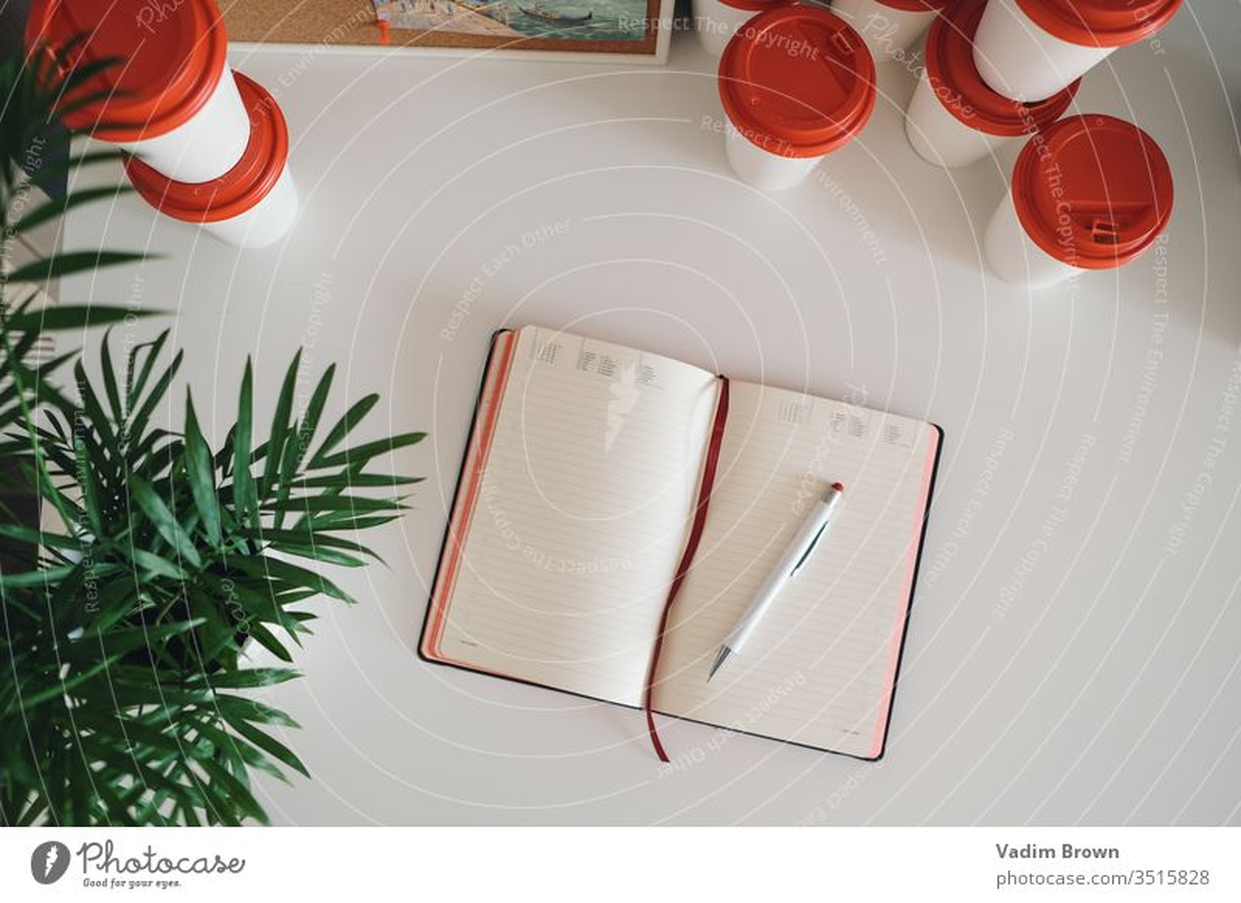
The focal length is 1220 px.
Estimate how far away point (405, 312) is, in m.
0.765
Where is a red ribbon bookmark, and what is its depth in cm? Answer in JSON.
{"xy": [686, 556], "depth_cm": 72.8}
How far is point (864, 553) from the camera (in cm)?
73.3
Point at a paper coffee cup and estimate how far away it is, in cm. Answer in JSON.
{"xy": [1080, 202], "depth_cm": 71.1}
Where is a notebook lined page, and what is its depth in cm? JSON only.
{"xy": [580, 514], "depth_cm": 72.2}
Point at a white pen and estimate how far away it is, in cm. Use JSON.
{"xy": [782, 573], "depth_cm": 71.4}
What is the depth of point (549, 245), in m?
0.773
